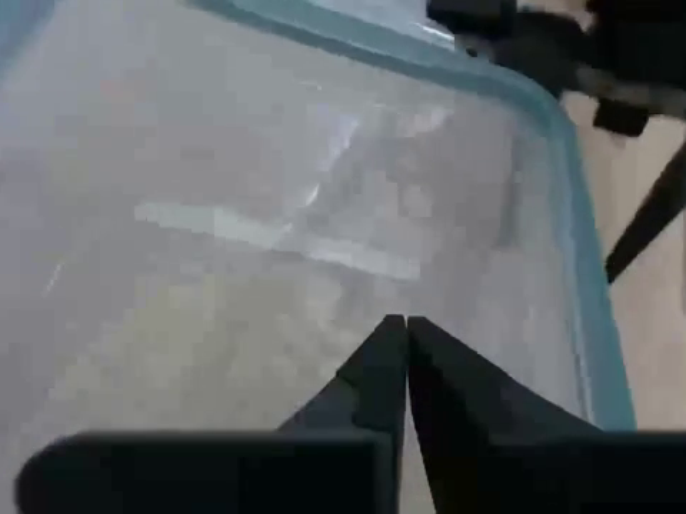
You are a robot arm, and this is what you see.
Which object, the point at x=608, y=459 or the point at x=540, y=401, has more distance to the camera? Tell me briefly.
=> The point at x=540, y=401 is further.
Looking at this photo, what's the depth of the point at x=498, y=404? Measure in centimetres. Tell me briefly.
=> The depth is 6.3 centimetres.
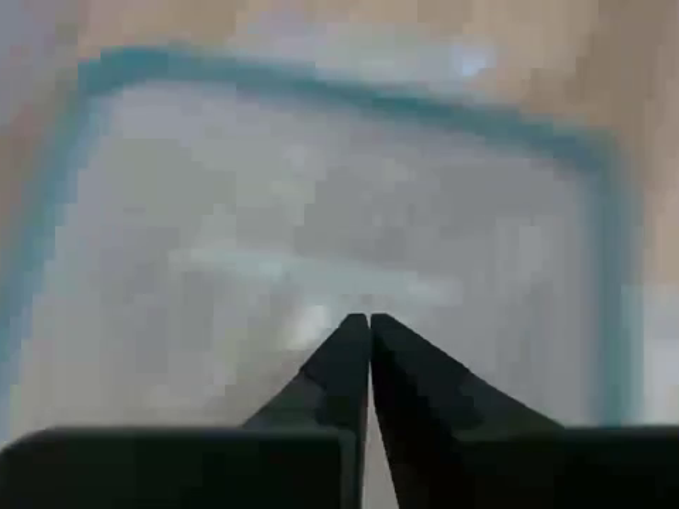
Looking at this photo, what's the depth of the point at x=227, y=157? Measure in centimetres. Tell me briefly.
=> The depth is 21.0 centimetres.
